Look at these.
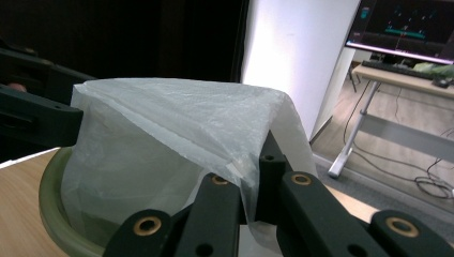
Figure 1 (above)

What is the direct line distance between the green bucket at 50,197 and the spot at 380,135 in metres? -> Straight-line distance, the green bucket at 50,197 to the spot at 380,135: 1.96 m.
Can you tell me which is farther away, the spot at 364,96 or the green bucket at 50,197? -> Of the spot at 364,96 and the green bucket at 50,197, the one sitting further away is the spot at 364,96.
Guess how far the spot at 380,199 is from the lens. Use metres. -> Relative to the camera, the spot at 380,199 sits at a depth of 1.49 m.
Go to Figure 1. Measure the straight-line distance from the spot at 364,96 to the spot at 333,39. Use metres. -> The straight-line distance between the spot at 364,96 and the spot at 333,39 is 2.26 m.
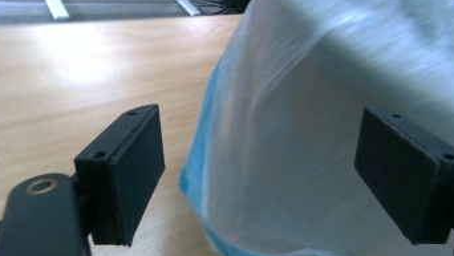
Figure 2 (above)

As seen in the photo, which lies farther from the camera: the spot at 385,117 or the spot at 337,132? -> Of the spot at 385,117 and the spot at 337,132, the one sitting further away is the spot at 337,132.
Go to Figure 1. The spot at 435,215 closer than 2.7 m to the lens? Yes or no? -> Yes
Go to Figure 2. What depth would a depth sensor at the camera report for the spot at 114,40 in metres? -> In camera coordinates, the spot at 114,40 has a depth of 0.41 m.
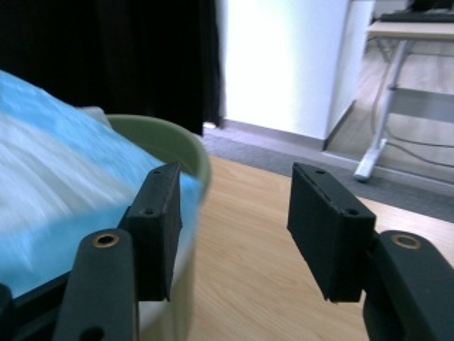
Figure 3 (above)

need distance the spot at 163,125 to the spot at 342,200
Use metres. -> The straight-line distance between the spot at 163,125 and the spot at 342,200 is 0.25 m.
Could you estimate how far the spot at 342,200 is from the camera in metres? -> The distance from the camera to the spot at 342,200 comes out to 0.08 m.
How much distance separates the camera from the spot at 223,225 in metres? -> From the viewpoint of this photo, the spot at 223,225 is 0.47 m away.
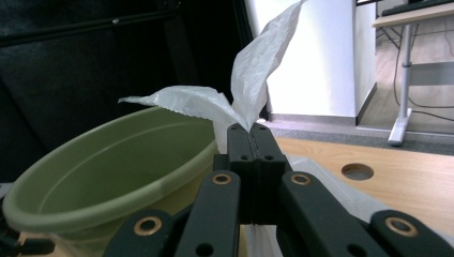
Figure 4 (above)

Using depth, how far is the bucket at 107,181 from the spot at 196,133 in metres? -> From the bucket at 107,181 to the spot at 196,133 it is 0.13 m.
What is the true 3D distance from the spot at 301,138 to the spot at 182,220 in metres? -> The segment joining the spot at 301,138 and the spot at 182,220 has a length of 1.85 m.
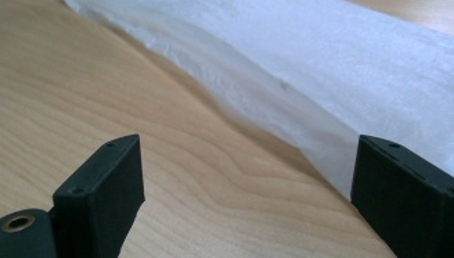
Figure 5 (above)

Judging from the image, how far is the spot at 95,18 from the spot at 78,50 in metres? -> A string stretched from the spot at 95,18 to the spot at 78,50 would measure 0.08 m.
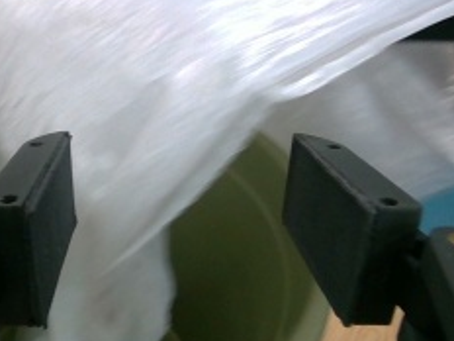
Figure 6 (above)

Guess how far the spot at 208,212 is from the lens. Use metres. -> The z-distance from the camera to the spot at 208,212 is 0.27 m.
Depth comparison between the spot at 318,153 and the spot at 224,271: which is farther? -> Of the spot at 318,153 and the spot at 224,271, the more distant from the viewpoint is the spot at 224,271.
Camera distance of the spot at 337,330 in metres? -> The spot at 337,330 has a depth from the camera of 0.39 m.
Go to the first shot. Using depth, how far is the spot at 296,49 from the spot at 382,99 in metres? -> The spot at 296,49 and the spot at 382,99 are 2.55 m apart.
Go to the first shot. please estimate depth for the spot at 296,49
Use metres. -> Relative to the camera, the spot at 296,49 sits at a depth of 1.68 m.
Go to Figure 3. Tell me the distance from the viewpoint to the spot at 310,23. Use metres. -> The picture puts the spot at 310,23 at a depth of 1.60 m.
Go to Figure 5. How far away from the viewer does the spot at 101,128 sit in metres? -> The distance between the lens and the spot at 101,128 is 0.21 m.
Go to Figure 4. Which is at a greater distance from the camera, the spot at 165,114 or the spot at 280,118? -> Of the spot at 165,114 and the spot at 280,118, the one farther from the camera is the spot at 280,118.
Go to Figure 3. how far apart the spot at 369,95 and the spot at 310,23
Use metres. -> The spot at 369,95 and the spot at 310,23 sit about 1.31 m from each other.
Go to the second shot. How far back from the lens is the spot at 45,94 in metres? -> The distance from the camera to the spot at 45,94 is 0.31 m.
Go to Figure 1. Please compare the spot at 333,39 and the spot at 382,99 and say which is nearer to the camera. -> The spot at 333,39 and the spot at 382,99 differ in depth, and the closer of them is the spot at 333,39.
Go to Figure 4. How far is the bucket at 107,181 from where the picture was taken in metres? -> The picture puts the bucket at 107,181 at a depth of 0.31 m.
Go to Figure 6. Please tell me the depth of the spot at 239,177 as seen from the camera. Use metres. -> From the lens, the spot at 239,177 is about 0.25 m away.
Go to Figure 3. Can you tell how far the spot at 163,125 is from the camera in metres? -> The spot at 163,125 lies at roughly 0.31 m from the camera.
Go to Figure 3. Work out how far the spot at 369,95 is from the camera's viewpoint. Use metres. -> The picture puts the spot at 369,95 at a depth of 2.65 m.
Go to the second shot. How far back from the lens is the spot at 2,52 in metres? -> Seen from the camera, the spot at 2,52 lies at a depth of 0.34 m.
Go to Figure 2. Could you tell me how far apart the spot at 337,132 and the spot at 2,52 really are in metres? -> The distance separating the spot at 337,132 and the spot at 2,52 is roughly 0.38 m.
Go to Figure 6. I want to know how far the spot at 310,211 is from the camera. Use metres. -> The picture puts the spot at 310,211 at a depth of 0.10 m.
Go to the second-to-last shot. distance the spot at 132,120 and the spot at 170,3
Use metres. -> The spot at 132,120 and the spot at 170,3 sit about 0.22 m from each other.
